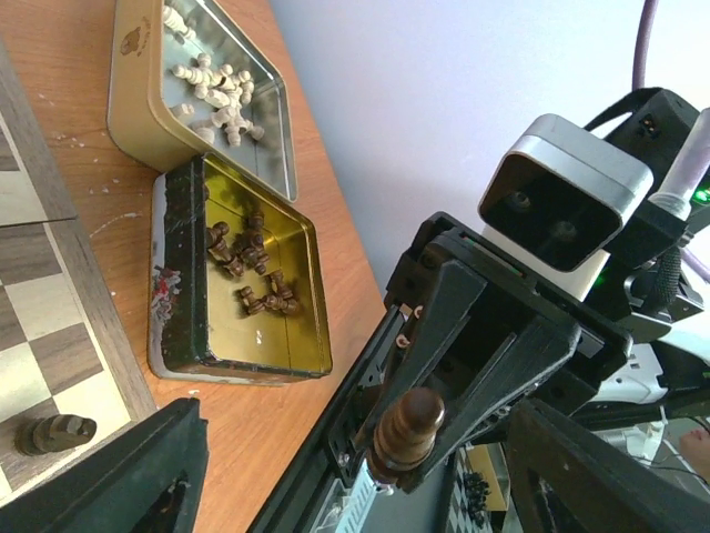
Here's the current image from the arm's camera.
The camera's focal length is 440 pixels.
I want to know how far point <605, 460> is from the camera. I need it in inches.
2.6 inches
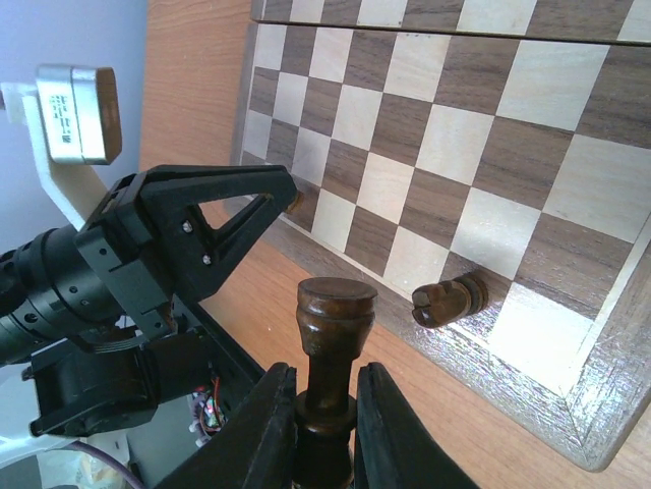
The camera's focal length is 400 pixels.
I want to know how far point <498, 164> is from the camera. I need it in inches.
6.3 inches
